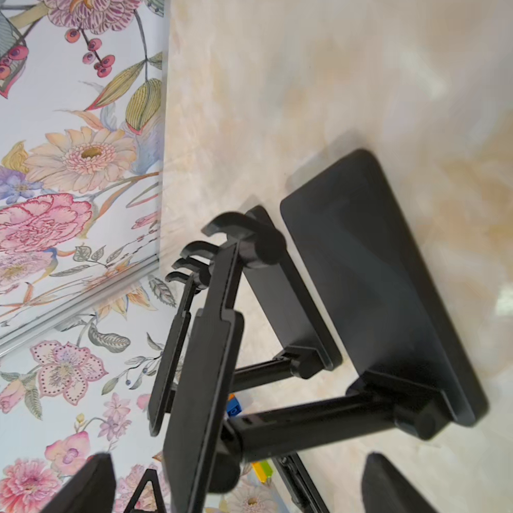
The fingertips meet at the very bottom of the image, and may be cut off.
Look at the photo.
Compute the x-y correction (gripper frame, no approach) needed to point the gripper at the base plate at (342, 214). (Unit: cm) 4.1 right and 4.8 up
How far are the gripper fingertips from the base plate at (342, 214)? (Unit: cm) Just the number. 10.0
